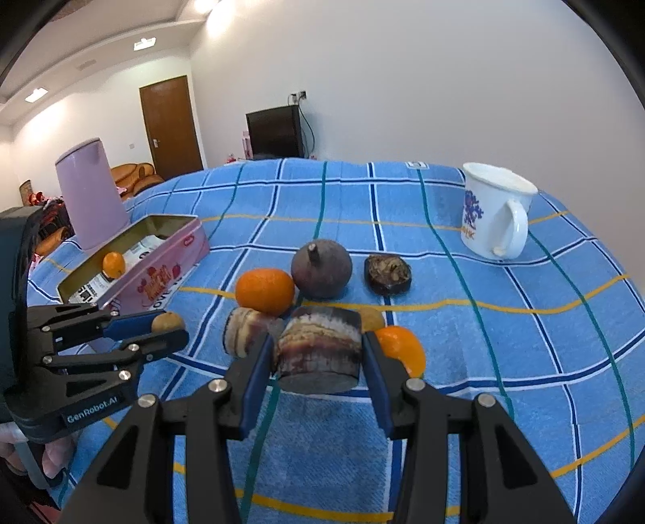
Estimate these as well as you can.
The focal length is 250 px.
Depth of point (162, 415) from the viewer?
6.1 cm.
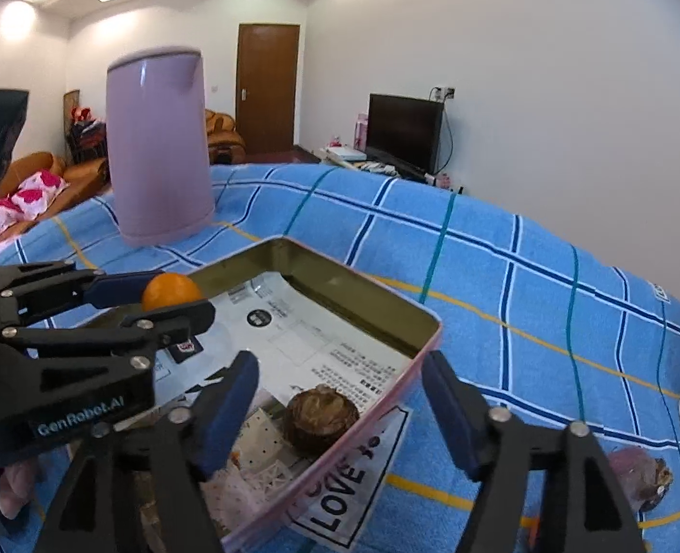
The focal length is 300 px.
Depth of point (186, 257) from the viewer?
27.6 cm.
